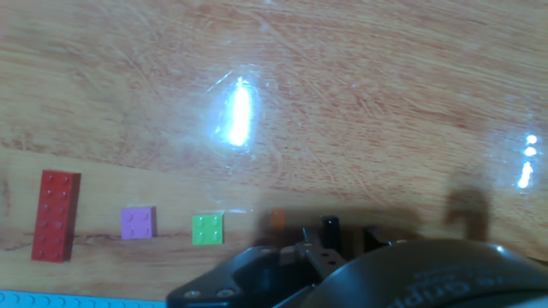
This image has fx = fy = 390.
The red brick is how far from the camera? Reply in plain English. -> Somewhere near 8.1in.
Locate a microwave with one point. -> I don't see any microwave in this image.
